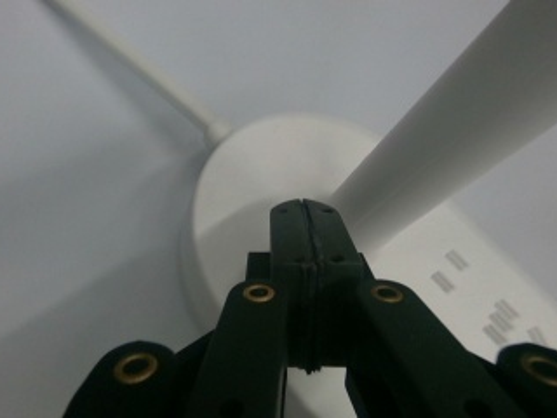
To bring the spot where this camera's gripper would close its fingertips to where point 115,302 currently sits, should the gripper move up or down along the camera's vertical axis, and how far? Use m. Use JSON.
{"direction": "down", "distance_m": 0.023}

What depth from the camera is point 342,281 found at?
0.246 ft

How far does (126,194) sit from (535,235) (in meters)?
0.22

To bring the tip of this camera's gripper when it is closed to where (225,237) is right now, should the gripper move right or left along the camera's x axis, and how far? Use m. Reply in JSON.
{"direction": "left", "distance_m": 0.022}

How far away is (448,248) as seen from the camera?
0.14m

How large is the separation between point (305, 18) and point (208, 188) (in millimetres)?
175

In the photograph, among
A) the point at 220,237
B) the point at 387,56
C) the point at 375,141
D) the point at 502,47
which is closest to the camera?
the point at 502,47

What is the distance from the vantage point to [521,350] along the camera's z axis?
0.06 m

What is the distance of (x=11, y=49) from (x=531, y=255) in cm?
27.0

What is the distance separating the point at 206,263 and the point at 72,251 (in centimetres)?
5.0

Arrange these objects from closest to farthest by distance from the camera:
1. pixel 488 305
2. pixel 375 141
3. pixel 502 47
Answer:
pixel 502 47
pixel 488 305
pixel 375 141

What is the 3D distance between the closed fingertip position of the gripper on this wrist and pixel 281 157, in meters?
0.03

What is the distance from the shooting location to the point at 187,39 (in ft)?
0.63

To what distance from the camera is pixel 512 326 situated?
0.445ft

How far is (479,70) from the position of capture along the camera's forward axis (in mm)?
69

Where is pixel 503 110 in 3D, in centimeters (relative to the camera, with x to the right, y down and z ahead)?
(4.0, -1.8, 6.9)

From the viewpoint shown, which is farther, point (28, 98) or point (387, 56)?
point (387, 56)

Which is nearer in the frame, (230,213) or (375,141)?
(230,213)

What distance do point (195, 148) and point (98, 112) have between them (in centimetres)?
4.1

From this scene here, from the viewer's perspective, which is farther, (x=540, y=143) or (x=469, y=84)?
(x=540, y=143)

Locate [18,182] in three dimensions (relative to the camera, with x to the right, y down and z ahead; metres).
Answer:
(-0.089, -0.009, 0.124)

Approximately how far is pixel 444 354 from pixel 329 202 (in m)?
0.05

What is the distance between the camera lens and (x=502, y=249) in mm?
202

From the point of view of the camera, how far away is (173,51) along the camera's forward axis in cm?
18.3

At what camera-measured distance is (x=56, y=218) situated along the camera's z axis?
0.404 feet

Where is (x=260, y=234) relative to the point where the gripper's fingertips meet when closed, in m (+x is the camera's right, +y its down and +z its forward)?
(-0.012, 0.001, 0.001)

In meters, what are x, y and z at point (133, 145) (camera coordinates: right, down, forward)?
(-0.058, -0.025, 0.148)
